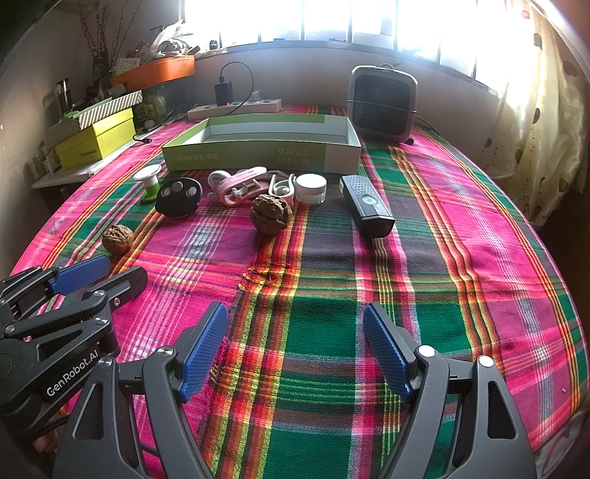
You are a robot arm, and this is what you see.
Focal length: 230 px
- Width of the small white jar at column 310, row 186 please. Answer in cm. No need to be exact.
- Roughly 3 cm
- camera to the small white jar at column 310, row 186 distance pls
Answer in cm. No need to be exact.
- Roughly 19 cm
